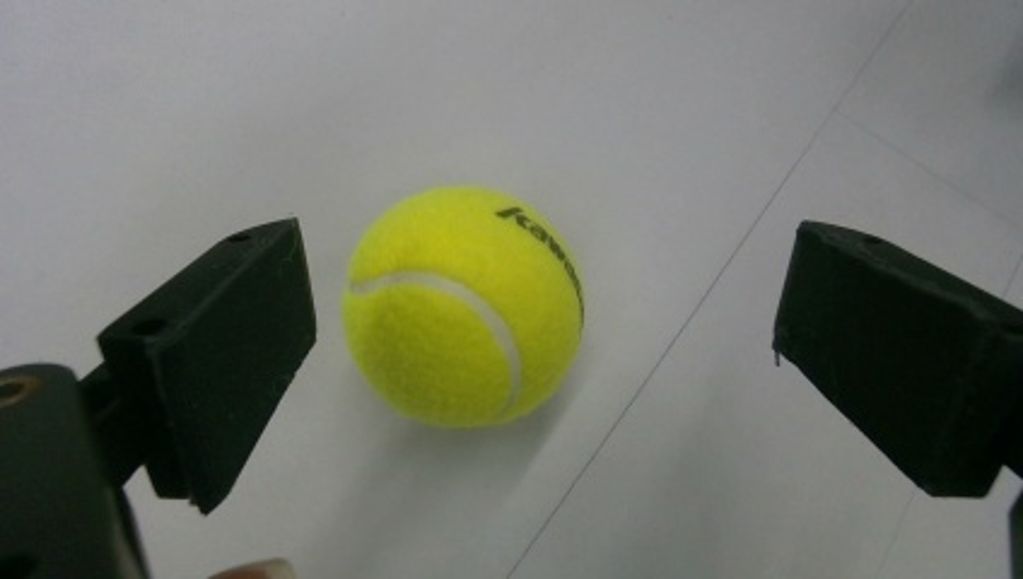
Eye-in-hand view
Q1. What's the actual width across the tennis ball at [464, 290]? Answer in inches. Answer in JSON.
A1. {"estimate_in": 2.4}

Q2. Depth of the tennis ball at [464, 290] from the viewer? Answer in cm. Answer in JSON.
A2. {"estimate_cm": 11.8}

